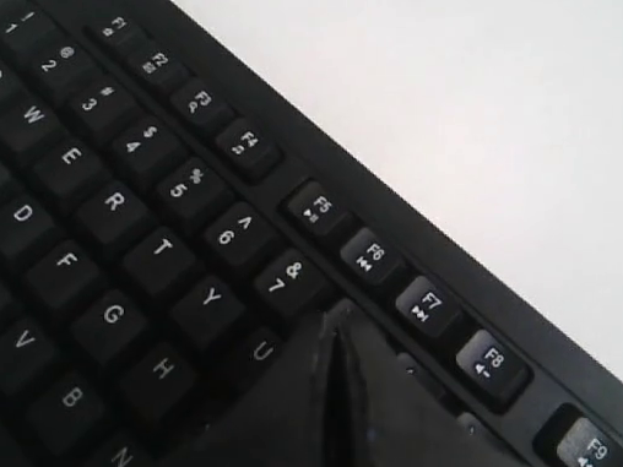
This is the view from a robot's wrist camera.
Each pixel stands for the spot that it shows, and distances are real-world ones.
Pixel (x=422, y=60) and pixel (x=238, y=172) are 84 mm apart.
How much farther pixel (x=238, y=172) is than pixel (x=496, y=459) from the camera: 98 mm.
Pixel (x=485, y=297) appears at a camera distance of 149 mm.
